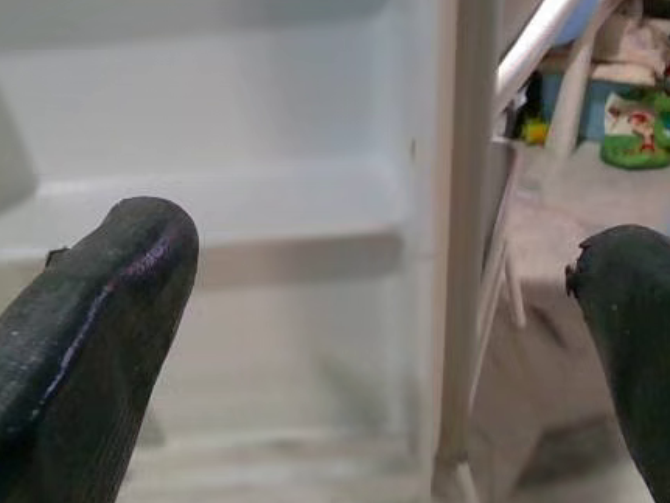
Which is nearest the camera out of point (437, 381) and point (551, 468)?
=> Point (437, 381)
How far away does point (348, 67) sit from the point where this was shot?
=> 391 millimeters
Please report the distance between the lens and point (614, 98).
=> 1385 millimeters
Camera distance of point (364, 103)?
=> 407 millimeters
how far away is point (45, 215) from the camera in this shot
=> 440 millimeters
